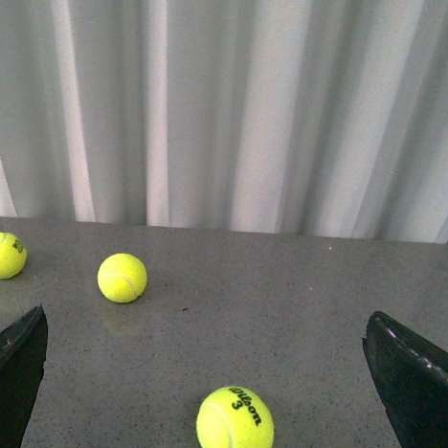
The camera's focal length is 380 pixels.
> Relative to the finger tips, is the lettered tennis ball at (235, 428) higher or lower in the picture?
lower
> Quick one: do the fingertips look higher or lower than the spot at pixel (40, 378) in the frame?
higher
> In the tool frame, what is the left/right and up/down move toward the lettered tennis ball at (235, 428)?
right by 1.8 in, down by 8.6 in
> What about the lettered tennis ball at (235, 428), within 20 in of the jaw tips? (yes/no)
yes
